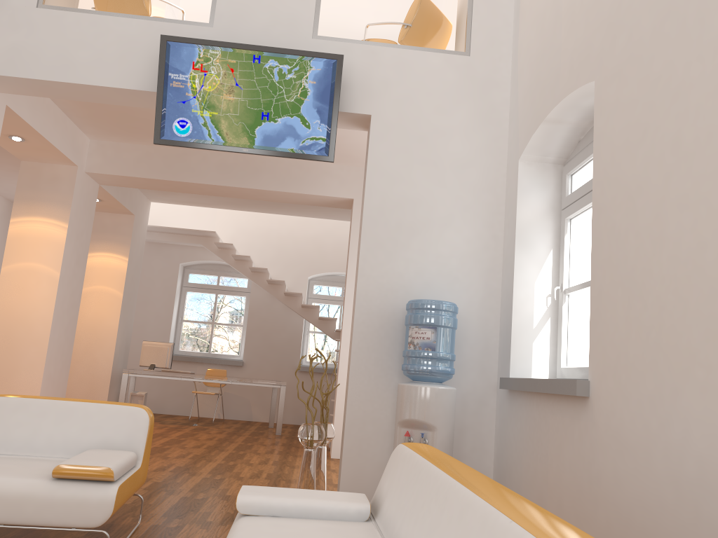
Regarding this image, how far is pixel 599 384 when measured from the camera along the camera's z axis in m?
3.00

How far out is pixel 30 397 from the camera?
3409 mm

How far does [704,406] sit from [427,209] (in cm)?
295

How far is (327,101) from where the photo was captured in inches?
189

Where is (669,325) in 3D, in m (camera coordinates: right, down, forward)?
(1.22, 0.22, 2.45)

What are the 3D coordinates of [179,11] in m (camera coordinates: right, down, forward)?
(-1.46, -2.09, 5.04)

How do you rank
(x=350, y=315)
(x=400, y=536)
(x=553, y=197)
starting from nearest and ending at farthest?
1. (x=400, y=536)
2. (x=553, y=197)
3. (x=350, y=315)

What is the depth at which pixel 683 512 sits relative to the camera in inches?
88.1

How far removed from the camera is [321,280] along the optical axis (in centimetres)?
1155

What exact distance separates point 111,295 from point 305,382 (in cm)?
361

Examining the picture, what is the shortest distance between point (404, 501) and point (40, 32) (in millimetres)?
4682

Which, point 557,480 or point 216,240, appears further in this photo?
point 216,240

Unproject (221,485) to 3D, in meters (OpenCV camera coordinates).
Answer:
(-1.06, 1.68, 4.81)

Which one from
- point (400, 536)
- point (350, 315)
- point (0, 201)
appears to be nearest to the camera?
point (400, 536)

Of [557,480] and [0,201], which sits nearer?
[557,480]

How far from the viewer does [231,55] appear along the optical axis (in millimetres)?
4734

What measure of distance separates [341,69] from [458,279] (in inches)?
72.7

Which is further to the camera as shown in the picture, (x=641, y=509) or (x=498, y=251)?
(x=498, y=251)

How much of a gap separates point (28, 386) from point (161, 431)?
1.97 metres

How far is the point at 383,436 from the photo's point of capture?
4584 mm

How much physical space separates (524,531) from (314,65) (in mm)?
4153

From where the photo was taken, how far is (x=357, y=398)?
462cm

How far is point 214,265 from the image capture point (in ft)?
37.6
